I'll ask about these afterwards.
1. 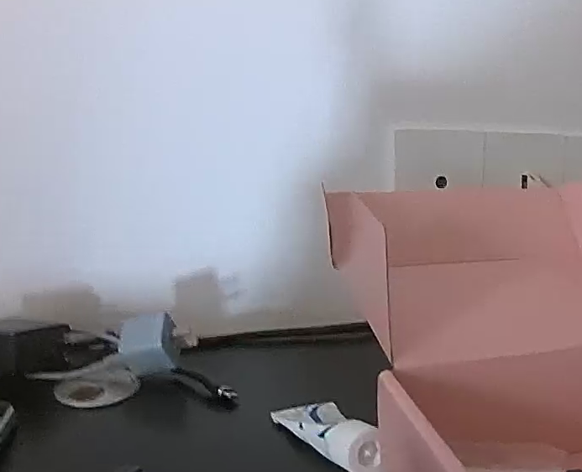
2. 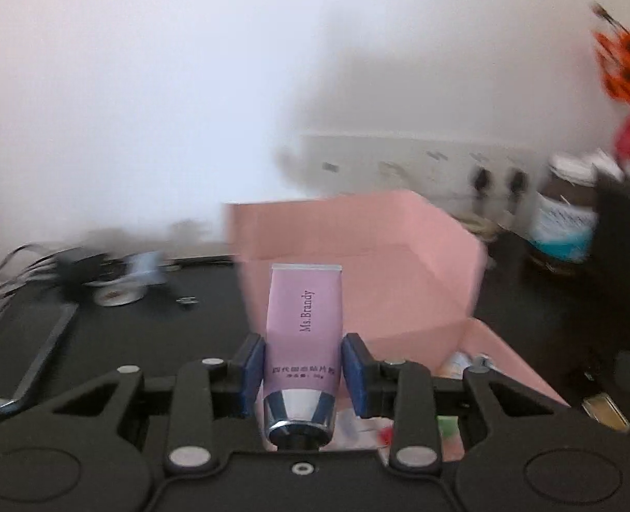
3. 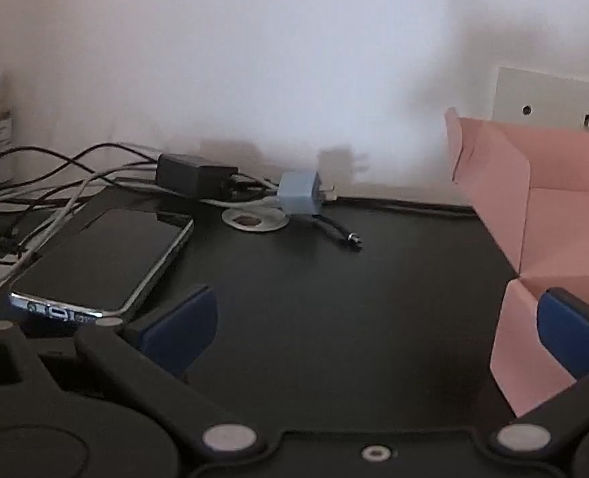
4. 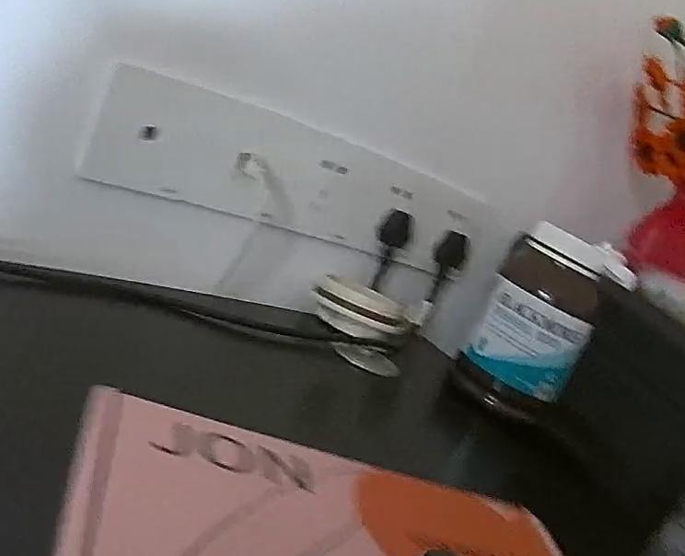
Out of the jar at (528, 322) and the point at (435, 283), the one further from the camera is the point at (435, 283).
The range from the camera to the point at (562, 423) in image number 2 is 2.4 inches.
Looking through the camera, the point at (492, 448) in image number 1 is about 10.3 inches away.
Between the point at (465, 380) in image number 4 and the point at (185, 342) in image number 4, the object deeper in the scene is the point at (465, 380) in image number 4.
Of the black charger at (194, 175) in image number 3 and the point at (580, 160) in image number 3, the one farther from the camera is the black charger at (194, 175) in image number 3.
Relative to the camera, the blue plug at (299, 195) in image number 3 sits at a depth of 16.6 inches.
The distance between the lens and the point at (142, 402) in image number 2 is 3.3 inches.
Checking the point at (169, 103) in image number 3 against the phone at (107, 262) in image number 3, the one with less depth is the phone at (107, 262) in image number 3.
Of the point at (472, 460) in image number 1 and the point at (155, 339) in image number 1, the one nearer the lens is the point at (472, 460) in image number 1.
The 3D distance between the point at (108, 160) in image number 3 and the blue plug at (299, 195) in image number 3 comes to 9.5 inches.
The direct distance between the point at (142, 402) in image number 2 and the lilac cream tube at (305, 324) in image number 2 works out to 2.7 inches.
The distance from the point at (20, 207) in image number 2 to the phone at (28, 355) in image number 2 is 10.7 inches.
